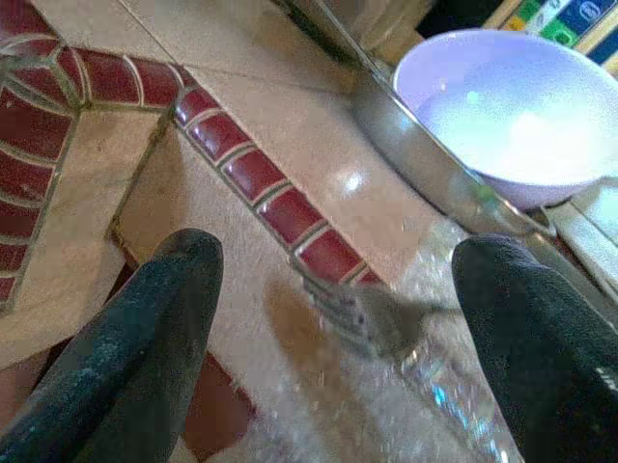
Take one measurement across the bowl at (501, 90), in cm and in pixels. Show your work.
Real size ≈ 14.3 cm
Edge pixels: (435, 36), (603, 174)
Size in pixels = √((603 - 435)² + (174 - 36)²) = 217 px
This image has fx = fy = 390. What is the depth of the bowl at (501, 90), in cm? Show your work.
Distance from the camera = focal length × real size / size in pixels = 390 × 14.3 / 217 = 25.7 cm
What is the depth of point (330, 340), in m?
0.133
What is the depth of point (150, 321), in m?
0.062
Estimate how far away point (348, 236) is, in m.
0.147
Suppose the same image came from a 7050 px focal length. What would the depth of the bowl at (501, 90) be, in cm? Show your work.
Distance from the camera = focal length × real size / size in pixels = 7050 × 14.3 / 217 = 464.6 cm
